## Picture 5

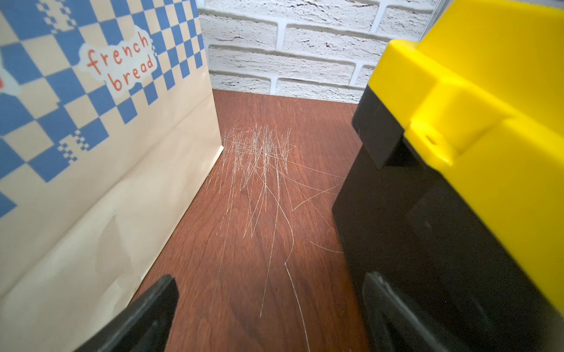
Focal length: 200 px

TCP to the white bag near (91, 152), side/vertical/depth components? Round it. 10 cm to the left; 5 cm up; 4 cm forward.
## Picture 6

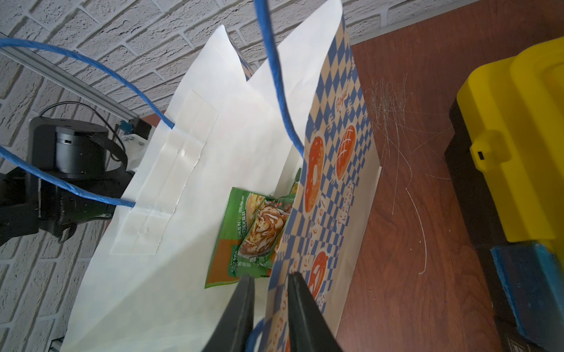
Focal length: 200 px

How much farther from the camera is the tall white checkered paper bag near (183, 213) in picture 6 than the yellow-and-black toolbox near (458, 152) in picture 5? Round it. 14 cm.
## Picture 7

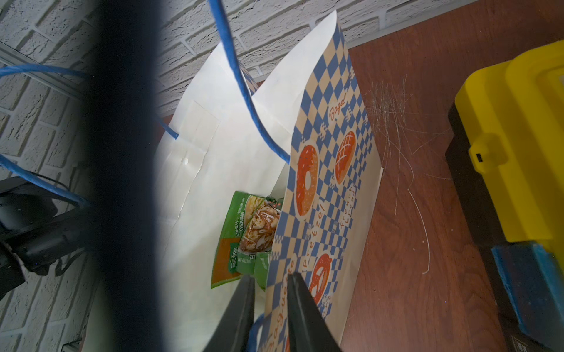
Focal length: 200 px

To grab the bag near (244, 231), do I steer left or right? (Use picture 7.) Left.
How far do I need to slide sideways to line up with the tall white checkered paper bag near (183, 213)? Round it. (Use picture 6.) 10 cm to the left.
